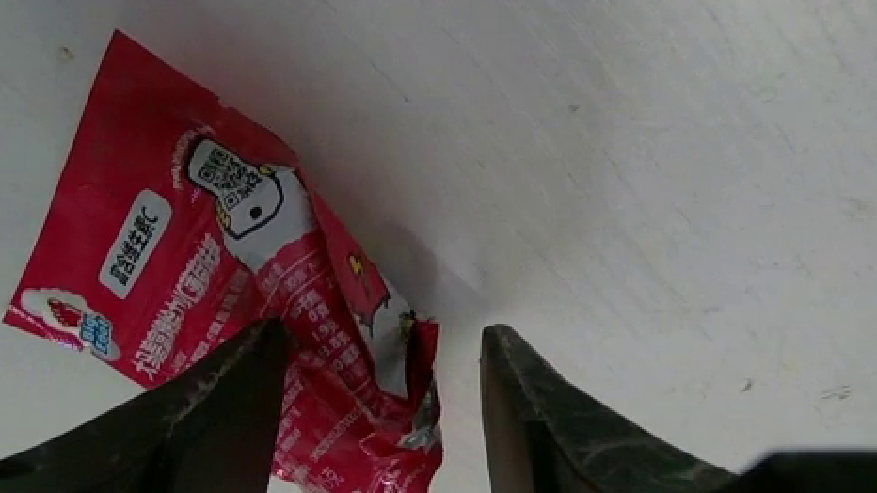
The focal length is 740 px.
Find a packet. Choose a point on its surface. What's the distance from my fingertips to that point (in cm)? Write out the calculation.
Where the fingertips would meet: pixel (378, 338), depth ≈ 14.9 cm
Packet: pixel (196, 277), depth ≈ 15.0 cm
Ahead = object depth − fingertip depth = 15.0 − 14.9 = 0.1 cm
Right of the fingertips ≈ -3.7 cm
Down from the fingertips ≈ -1.2 cm
Straight-line distance = √(ahead² + right² + down²) = √(0.1² + (-3.7)² + (-1.2)²) = 3.9 cm
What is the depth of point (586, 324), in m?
0.156
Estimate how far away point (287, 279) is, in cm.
13.2
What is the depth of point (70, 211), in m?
0.149
